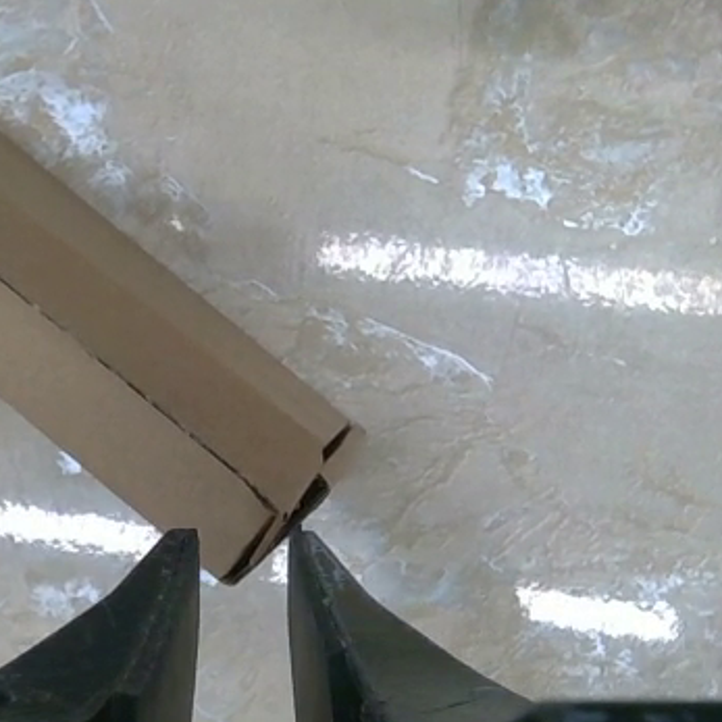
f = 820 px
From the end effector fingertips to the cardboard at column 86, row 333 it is 0.05m.
